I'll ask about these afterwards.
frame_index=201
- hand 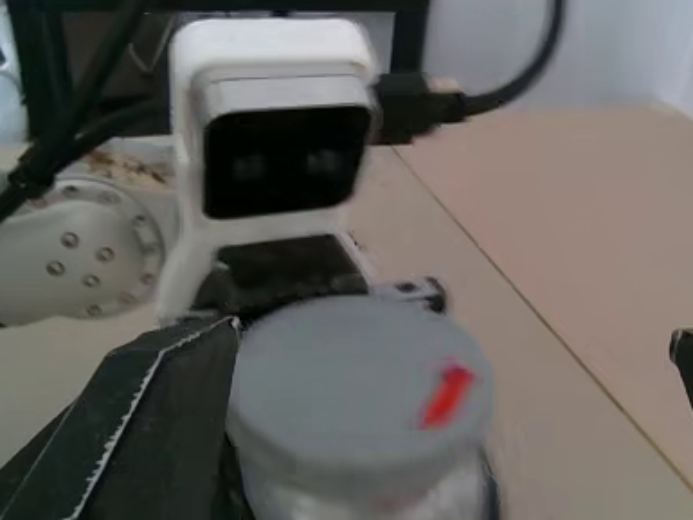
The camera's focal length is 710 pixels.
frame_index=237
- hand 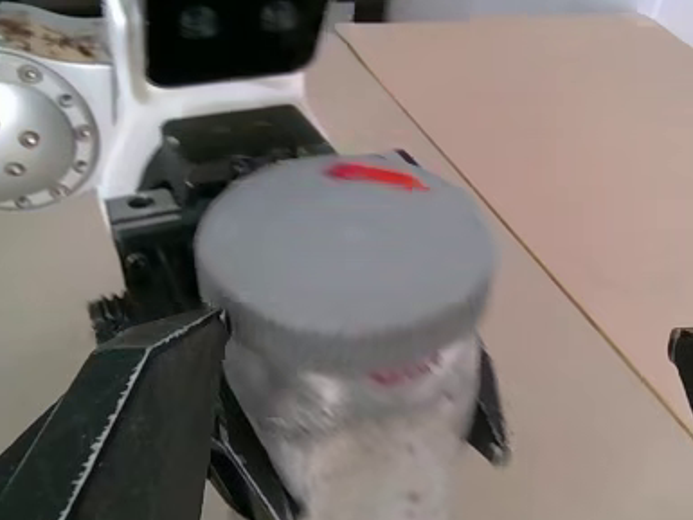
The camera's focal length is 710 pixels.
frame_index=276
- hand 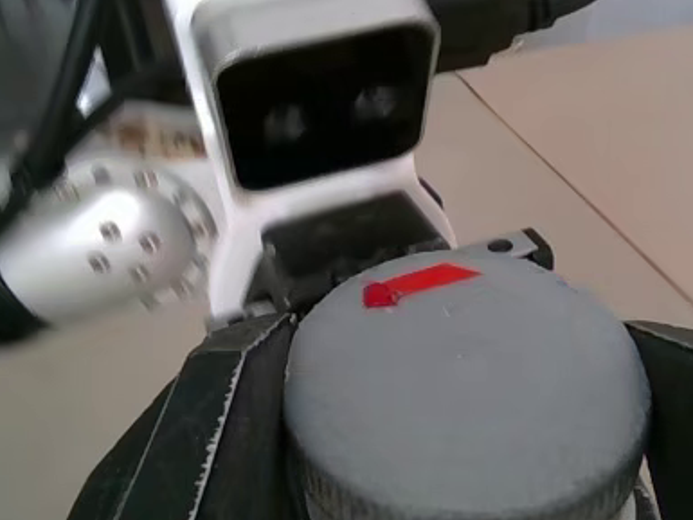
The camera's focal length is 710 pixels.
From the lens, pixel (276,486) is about 3.3in away.
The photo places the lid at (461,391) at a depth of 3.4in.
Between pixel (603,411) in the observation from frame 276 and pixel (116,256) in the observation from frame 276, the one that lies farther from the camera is pixel (116,256) in the observation from frame 276.
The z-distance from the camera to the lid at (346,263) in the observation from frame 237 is 4.4in.
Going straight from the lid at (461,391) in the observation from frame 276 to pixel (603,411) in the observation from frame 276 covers 0.7in.
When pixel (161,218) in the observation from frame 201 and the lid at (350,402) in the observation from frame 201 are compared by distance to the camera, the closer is the lid at (350,402) in the observation from frame 201.
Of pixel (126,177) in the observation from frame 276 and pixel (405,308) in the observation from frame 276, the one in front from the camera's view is pixel (405,308) in the observation from frame 276.
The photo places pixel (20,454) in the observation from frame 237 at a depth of 2.6in.
